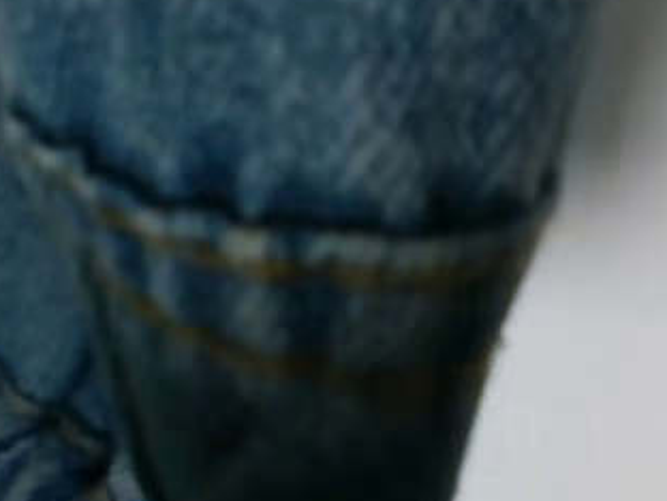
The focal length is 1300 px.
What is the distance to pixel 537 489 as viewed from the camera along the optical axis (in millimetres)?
231

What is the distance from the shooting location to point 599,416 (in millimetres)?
223

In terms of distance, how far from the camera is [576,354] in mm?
219

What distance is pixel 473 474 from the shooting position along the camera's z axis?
23.2 cm

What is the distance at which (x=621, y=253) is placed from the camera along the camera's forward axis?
0.211 meters

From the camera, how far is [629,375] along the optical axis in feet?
0.721

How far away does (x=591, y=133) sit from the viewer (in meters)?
0.205

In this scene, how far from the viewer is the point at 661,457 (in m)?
0.225

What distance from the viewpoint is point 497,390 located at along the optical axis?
22.4cm
